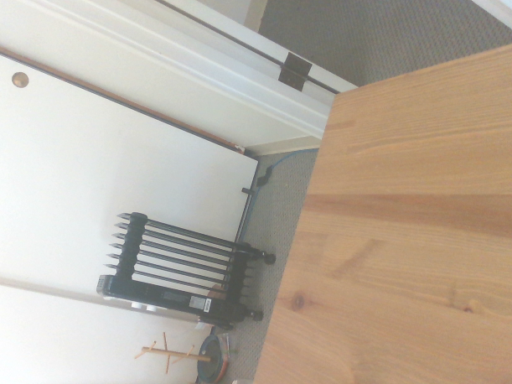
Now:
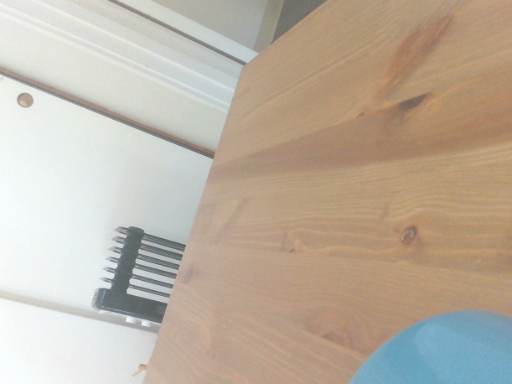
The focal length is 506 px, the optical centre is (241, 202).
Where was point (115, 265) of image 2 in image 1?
[119, 251]
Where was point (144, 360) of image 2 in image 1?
[145, 342]
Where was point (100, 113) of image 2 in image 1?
[98, 94]
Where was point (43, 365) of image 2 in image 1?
[44, 349]
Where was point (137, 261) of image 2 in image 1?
[141, 246]
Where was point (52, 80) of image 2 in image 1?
[48, 60]
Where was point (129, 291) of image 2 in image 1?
[134, 277]
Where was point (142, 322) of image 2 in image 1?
[148, 307]
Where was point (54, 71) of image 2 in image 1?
[50, 50]
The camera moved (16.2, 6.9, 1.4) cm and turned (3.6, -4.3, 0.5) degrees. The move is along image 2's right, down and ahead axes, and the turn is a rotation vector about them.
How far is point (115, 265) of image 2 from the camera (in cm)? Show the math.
Same point in image 1: (119, 251)
Lens distortion: small
Corrected for the turn = (119, 251) rotated by (-3.6, 4.3, -0.5) degrees = (158, 283)
Parallax in x = 158 - 115 = 43 px
Pixels from centre = 158 - 241 = -83 px
Depth = (focal length × move right - pixels from centre × move ahead) / parallax = (506 × 16.2 - (-83) × 1.4) / 43 = (8197.2 - (-116.2)) / 43 = 8313.4 / 43 = 193.3 cm
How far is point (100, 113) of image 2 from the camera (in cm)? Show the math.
Same point in image 1: (98, 94)
Lens distortion: small
Corrected for the turn = (98, 94) rotated by (-3.6, 4.3, -0.5) degrees = (139, 130)
Parallax in x = 139 - 100 = 39 px
Pixels from centre = 139 - 241 = -102 px
Depth = (focal length × move right - pixels from centre × move ahead) / parallax = (506 × 16.2 - (-102) × 1.4) / 39 = (8197.2 - (-142.8)) / 39 = 8340 / 39 = 213.8 cm
